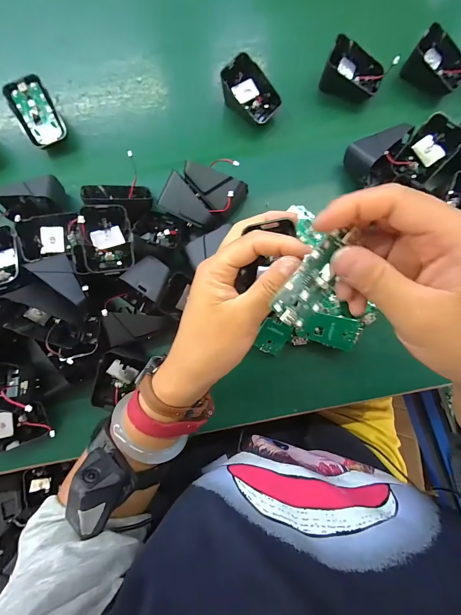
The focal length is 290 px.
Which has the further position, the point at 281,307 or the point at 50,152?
the point at 50,152

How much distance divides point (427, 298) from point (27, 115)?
433mm

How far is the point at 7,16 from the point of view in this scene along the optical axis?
688mm

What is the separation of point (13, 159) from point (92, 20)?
2.347 feet

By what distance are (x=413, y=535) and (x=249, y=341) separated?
6.12 inches

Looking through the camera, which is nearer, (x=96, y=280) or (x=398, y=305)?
(x=398, y=305)

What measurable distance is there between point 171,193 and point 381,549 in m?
0.322

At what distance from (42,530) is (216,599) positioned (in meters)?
0.188

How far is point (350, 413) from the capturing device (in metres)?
0.451

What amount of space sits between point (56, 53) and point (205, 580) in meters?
1.128

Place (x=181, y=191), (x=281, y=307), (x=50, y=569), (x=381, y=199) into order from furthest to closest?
1. (x=181, y=191)
2. (x=50, y=569)
3. (x=281, y=307)
4. (x=381, y=199)

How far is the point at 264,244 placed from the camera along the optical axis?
188 mm

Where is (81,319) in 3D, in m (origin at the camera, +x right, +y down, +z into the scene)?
(-0.146, 0.012, 0.288)

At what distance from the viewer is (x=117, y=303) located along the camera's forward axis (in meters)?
0.320

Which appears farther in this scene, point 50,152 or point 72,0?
point 72,0

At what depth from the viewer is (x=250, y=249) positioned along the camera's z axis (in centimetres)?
19.0

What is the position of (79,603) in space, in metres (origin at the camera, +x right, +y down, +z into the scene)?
(-0.087, 0.171, 0.170)

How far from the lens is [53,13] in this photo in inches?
28.68

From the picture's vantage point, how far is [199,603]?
5.85 inches

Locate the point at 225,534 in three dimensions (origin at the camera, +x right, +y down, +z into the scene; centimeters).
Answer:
(-0.3, 13.7, 17.7)

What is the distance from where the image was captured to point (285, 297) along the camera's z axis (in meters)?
0.166

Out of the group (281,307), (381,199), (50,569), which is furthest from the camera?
(50,569)

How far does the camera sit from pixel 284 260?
0.617ft
